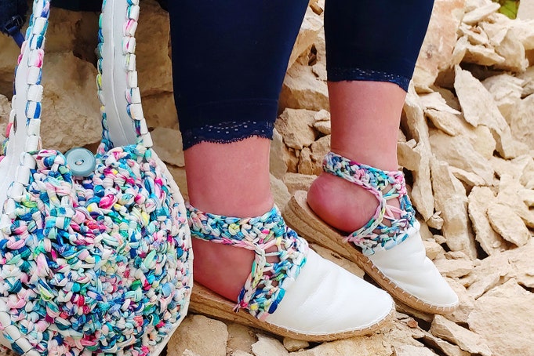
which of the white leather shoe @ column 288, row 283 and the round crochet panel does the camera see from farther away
white leather shoe
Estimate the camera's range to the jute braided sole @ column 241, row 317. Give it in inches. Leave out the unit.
41.7
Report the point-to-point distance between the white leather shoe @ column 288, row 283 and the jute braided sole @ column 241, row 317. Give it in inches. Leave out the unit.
2.9
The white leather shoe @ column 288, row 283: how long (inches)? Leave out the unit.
9.7
